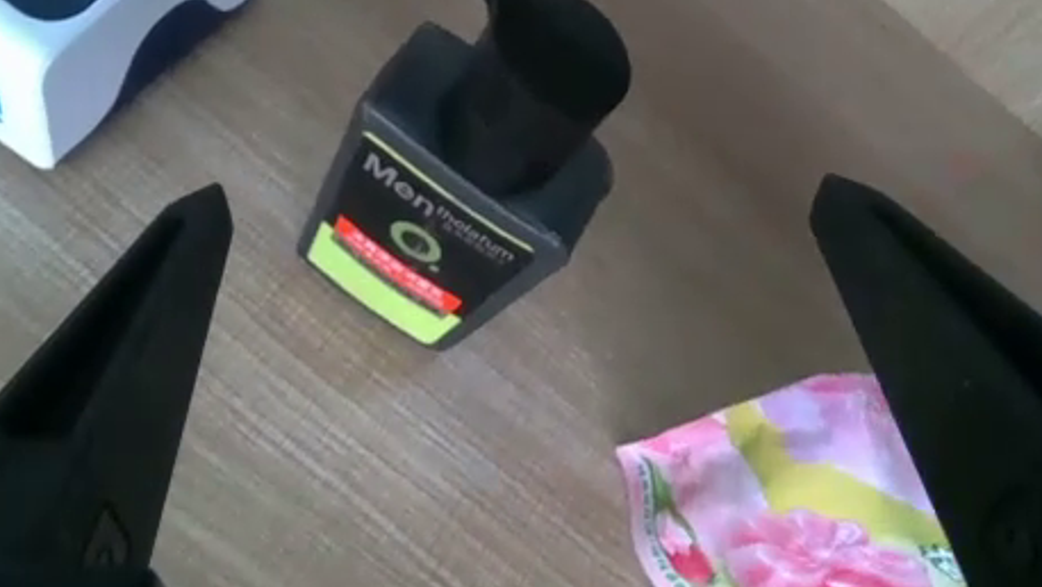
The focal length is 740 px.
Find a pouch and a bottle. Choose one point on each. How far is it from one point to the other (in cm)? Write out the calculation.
Pouch: at (792, 519), depth ≈ 18.3 cm
Bottle: at (462, 178), depth ≈ 17.0 cm
Difference in the image plane ≈ 11.7 cm
Depth difference = 18.3 − 17.0 = 1.3 cm
Straight-line distance = √(difference in the image plane² + depth difference²) = √(11.7² + 1.3²) = 11.8 cm
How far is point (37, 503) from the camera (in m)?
0.07
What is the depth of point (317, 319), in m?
0.24
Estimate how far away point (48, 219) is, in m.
0.23
